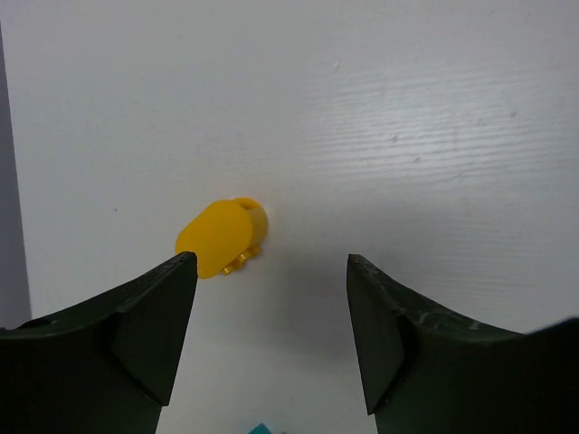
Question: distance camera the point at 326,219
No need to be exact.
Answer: Approximately 25 cm.

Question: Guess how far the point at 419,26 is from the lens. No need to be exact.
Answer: Approximately 22 cm.

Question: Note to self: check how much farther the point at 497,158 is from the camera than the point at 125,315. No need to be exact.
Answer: Approximately 13 cm.

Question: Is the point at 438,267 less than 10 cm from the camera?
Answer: No.

